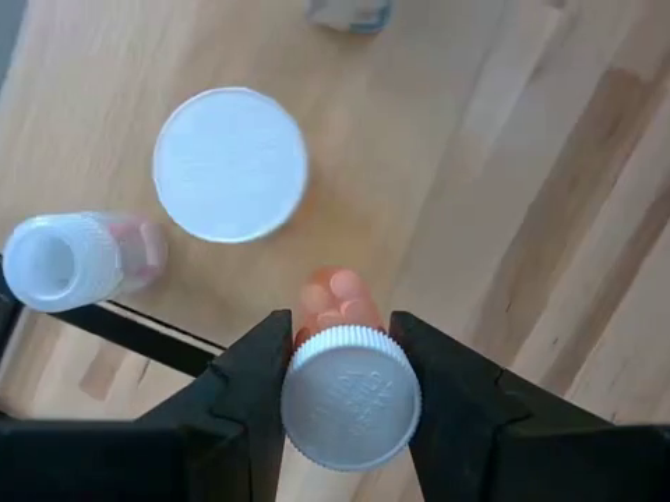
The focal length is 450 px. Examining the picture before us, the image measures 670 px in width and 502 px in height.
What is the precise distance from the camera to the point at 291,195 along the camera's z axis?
0.126 metres

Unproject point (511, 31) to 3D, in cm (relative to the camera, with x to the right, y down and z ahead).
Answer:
(12.4, -15.5, 32.6)

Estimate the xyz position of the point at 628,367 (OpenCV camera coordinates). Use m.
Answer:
(0.214, 0.085, 0.340)

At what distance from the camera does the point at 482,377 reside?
0.239 feet

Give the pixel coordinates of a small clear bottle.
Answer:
(67,258)

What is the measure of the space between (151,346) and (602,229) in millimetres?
313

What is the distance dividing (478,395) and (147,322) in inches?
6.61

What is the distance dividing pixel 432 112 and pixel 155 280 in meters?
0.142

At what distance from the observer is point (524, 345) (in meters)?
0.343

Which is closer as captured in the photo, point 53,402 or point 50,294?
point 50,294

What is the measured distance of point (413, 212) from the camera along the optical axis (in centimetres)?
19.8

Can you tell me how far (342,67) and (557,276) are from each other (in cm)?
23.4

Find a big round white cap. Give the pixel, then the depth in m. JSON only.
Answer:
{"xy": [231, 165], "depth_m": 0.126}

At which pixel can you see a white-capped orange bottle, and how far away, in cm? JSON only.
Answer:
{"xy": [338, 384], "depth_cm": 8.1}

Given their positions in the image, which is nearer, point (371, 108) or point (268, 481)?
point (268, 481)

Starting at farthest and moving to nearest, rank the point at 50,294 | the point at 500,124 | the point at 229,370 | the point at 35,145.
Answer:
the point at 500,124, the point at 35,145, the point at 50,294, the point at 229,370

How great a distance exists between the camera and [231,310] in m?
0.201

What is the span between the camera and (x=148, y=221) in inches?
7.59

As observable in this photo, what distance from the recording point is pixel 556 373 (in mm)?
343

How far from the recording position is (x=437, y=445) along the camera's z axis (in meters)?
0.078
